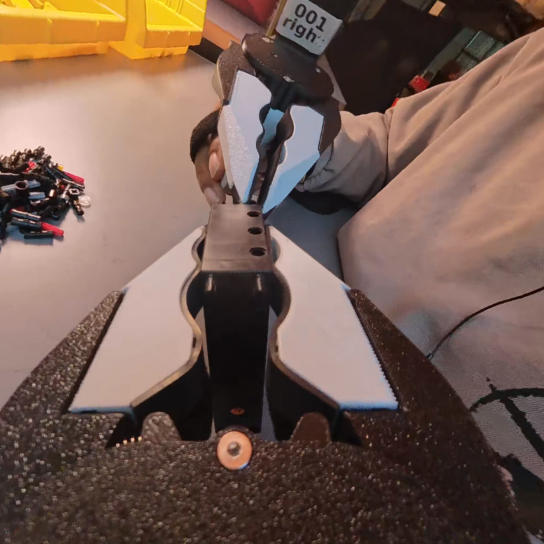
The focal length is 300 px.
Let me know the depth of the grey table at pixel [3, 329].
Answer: 14.2 centimeters
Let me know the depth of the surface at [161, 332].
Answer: 7.8 centimeters
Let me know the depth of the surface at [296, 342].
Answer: 7.9 centimeters
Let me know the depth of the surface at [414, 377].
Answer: 7.4 centimeters
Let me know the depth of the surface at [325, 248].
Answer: 35.7 centimeters
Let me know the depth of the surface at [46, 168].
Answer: 20.6 centimeters
